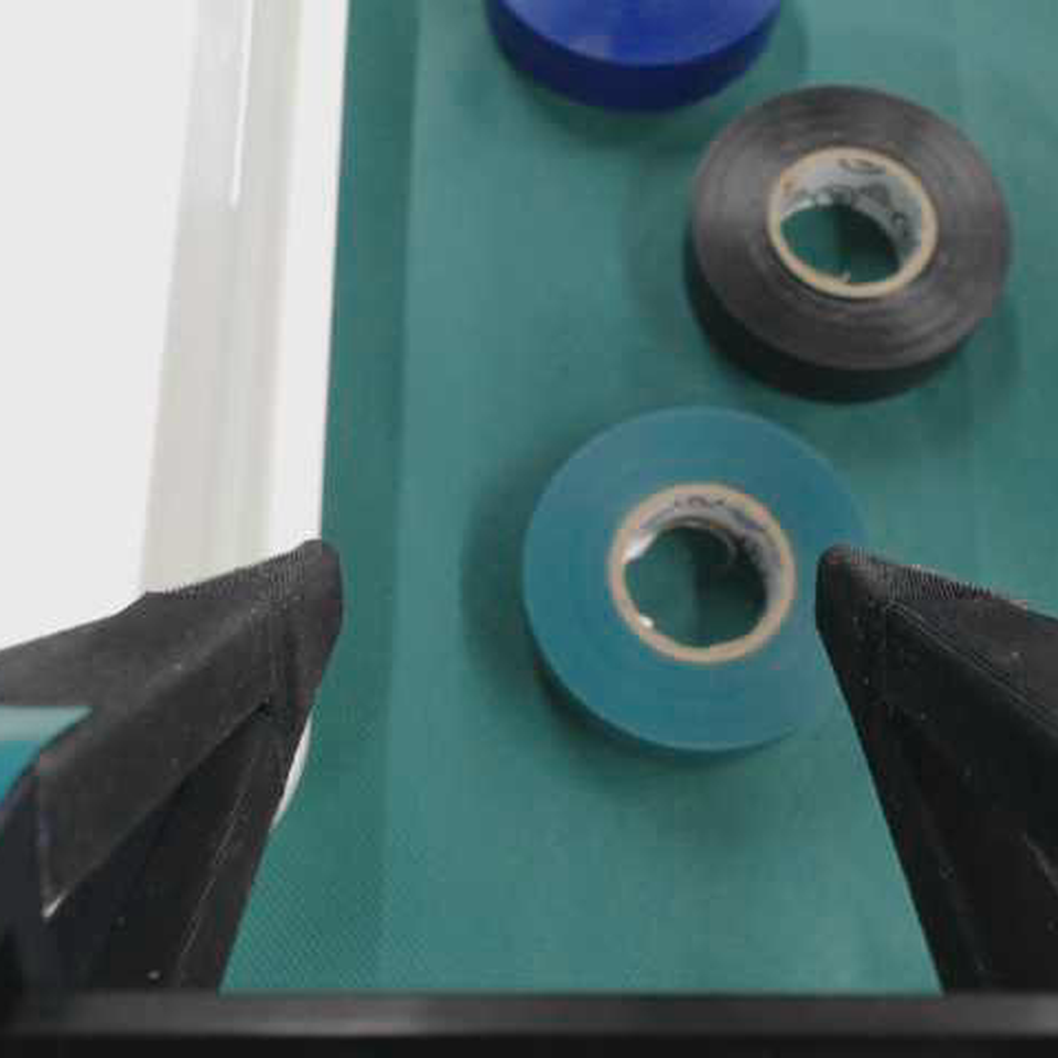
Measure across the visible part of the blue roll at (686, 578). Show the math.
Physical size ≈ 7.1 cm
Endpoints: (659, 744), (715, 410)
Size in pixels = √((715 − 659)² + (744 − 410)²) = 339 px
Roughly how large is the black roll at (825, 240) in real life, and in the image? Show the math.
Physical size ≈ 6.9 cm
Endpoints: (692, 224), (1009, 264)
Size in pixels = √((1009 − 692)² + (264 − 224)²) = 320 px
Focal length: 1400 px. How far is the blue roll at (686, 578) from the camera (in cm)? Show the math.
Distance from the camera = focal length × physical size / size in pixels = 1400 × 7.1 / 339 = 29.3 cm
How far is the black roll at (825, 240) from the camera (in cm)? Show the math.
Distance from the camera = focal length × physical size / size in pixels = 1400 × 6.9 / 320 = 30.2 cm
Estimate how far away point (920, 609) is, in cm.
13.1
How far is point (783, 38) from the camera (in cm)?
34.1
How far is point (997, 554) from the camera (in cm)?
30.1
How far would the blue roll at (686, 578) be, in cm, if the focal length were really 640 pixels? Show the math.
Distance from the camera = focal length × physical size / size in pixels = 640 × 7.1 / 339 = 13.4 cm
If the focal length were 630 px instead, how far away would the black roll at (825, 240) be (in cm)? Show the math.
Distance from the camera = focal length × physical size / size in pixels = 630 × 6.9 / 320 = 13.6 cm
